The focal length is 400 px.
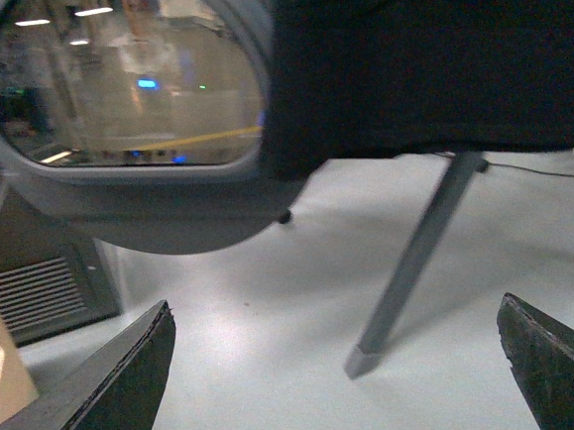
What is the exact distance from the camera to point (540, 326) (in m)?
0.08

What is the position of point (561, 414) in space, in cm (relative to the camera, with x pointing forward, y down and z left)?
(7.7, 4.0, -5.5)

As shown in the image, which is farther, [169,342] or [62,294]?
[62,294]

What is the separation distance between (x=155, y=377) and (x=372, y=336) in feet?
2.08

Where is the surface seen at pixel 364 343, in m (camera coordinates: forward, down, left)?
(0.695, 0.228, -0.138)

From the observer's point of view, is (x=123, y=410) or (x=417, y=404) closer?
(x=123, y=410)

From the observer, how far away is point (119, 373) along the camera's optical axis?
0.07 metres

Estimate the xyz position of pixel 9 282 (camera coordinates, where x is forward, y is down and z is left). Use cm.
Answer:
(72.5, 12.4, 50.8)

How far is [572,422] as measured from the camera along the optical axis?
2.95 inches

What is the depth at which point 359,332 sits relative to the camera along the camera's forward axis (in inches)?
30.45

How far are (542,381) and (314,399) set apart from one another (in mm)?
636

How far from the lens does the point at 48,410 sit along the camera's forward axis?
65mm

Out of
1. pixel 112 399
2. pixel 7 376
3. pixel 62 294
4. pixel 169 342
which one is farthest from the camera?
pixel 62 294

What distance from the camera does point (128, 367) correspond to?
76 millimetres

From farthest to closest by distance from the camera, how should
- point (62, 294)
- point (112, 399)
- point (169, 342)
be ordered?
1. point (62, 294)
2. point (169, 342)
3. point (112, 399)

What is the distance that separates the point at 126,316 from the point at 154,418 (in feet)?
2.62

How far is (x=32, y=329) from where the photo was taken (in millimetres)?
782

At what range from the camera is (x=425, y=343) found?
73.9cm

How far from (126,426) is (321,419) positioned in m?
0.63

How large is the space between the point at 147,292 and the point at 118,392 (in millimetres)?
902

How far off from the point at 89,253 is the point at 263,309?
0.36m

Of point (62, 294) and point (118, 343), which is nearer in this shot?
point (118, 343)

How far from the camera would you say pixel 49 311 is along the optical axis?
0.78 meters
